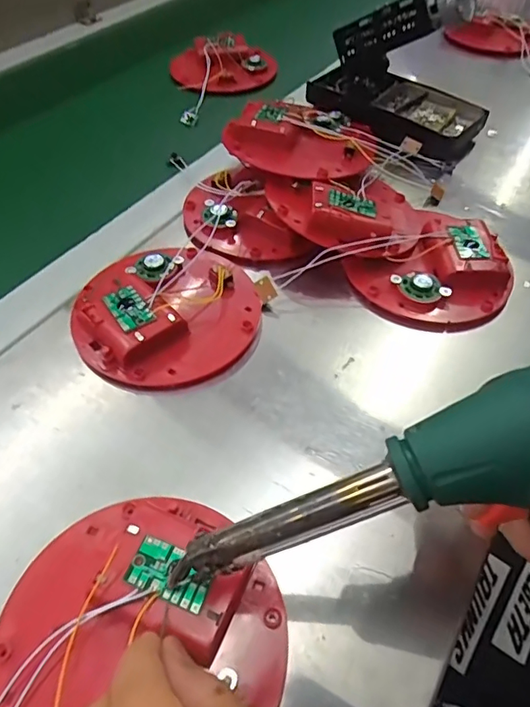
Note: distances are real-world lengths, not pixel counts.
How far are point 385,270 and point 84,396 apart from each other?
0.219 metres

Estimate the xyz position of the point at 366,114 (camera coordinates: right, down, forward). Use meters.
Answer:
(0.099, -0.231, 0.489)

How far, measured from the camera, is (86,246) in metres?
0.389

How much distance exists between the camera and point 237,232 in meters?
0.391

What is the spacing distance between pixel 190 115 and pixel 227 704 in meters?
0.509

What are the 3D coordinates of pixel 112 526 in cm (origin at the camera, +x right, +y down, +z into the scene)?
(-7.4, 8.3, 24.4)

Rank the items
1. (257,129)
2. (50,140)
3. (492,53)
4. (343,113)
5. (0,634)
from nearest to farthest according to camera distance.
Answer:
(0,634) → (257,129) → (343,113) → (50,140) → (492,53)

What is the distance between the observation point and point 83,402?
0.969 ft

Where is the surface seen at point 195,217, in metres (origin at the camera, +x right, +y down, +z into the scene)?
(-0.055, -0.108, 0.401)

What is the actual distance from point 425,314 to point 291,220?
0.374ft

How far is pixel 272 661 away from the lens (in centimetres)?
21.3

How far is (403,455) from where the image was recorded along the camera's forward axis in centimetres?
17.2

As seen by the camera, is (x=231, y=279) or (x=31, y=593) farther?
(x=231, y=279)

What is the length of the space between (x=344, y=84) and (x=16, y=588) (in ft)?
1.757

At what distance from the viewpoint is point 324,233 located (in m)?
0.353

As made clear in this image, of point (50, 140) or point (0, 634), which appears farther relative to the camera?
point (50, 140)

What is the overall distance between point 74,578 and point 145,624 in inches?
1.72

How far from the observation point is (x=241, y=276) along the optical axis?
358mm

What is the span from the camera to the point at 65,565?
0.233 metres

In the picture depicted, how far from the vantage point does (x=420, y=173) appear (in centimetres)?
46.0

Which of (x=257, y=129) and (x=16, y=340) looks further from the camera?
(x=257, y=129)

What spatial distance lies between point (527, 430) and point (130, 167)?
49.7 cm

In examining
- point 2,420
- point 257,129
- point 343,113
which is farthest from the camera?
point 343,113
